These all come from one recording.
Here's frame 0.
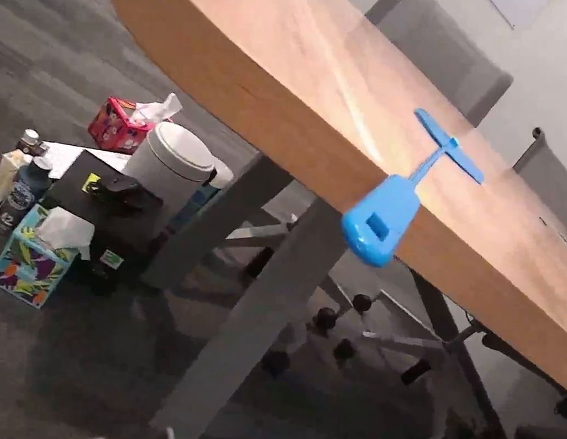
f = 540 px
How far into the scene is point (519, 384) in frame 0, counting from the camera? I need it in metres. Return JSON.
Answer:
{"value_m": 1.90}
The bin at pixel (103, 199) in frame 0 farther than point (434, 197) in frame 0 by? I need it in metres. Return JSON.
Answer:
{"value_m": 0.80}
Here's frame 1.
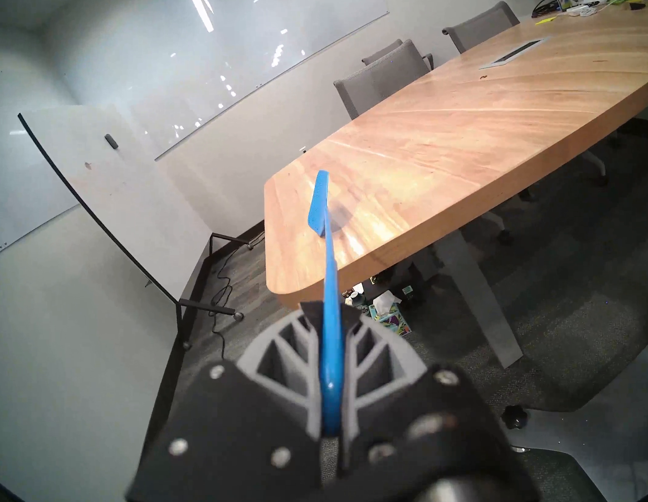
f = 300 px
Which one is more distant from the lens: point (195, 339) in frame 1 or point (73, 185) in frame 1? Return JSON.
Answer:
{"value": "point (195, 339) in frame 1"}
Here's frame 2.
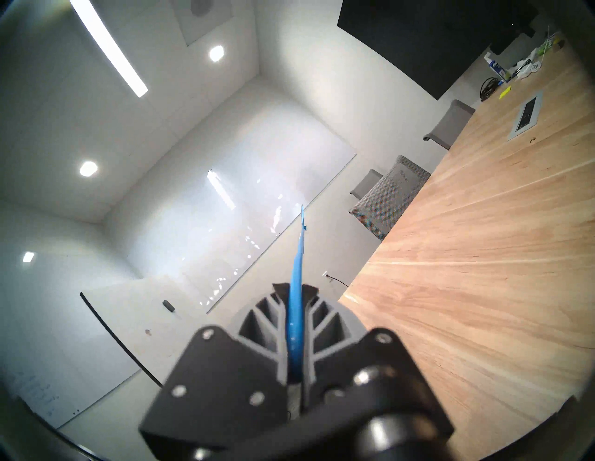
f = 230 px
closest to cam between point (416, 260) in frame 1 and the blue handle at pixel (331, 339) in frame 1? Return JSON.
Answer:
{"value": "blue handle at pixel (331, 339) in frame 1"}
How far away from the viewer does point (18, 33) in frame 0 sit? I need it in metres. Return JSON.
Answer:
{"value_m": 1.69}
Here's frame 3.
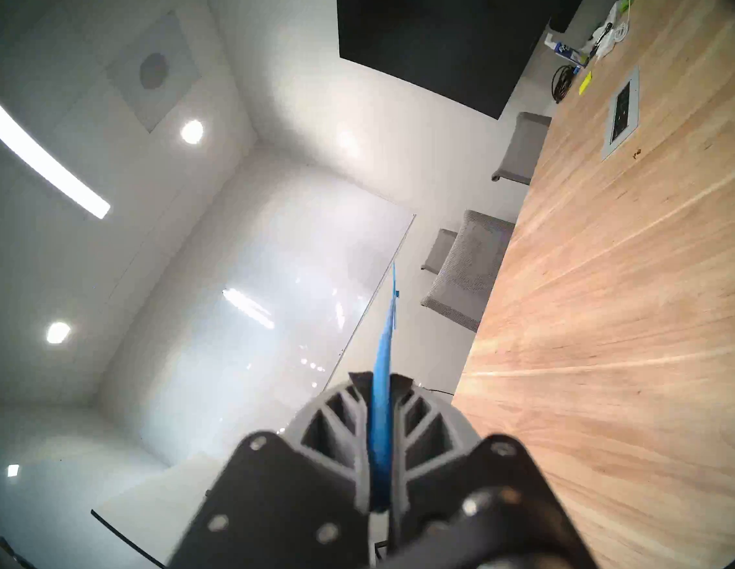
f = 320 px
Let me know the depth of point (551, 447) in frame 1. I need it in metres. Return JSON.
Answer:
{"value_m": 0.56}
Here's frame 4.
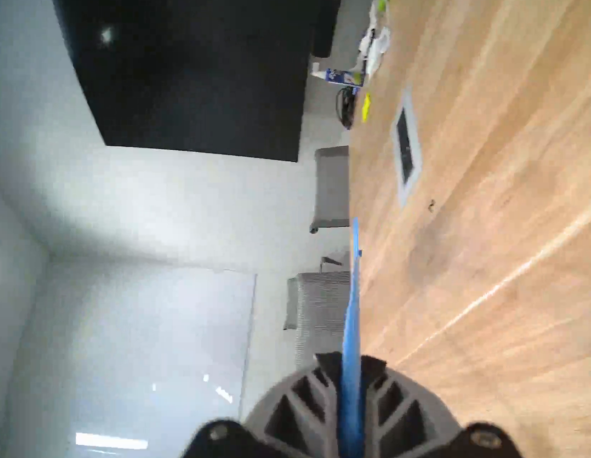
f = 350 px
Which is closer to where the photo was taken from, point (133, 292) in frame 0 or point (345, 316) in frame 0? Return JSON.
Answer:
{"value": "point (133, 292) in frame 0"}
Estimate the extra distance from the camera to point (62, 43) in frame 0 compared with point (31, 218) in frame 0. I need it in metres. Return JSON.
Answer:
{"value_m": 0.84}
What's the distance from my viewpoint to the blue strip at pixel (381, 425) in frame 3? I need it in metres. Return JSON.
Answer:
{"value_m": 0.10}
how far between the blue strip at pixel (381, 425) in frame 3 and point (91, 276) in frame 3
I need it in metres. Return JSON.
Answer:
{"value_m": 2.81}
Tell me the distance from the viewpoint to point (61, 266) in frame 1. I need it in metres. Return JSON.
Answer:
{"value_m": 1.46}
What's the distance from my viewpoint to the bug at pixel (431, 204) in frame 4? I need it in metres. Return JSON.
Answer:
{"value_m": 0.50}
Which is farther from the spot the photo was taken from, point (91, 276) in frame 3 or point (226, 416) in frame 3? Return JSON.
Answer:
{"value": "point (226, 416) in frame 3"}
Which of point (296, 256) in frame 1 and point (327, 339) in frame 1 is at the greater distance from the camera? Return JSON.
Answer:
{"value": "point (296, 256) in frame 1"}
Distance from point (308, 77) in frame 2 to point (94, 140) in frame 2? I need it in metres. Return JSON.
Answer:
{"value_m": 2.30}
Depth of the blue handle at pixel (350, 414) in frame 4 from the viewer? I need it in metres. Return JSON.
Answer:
{"value_m": 0.09}
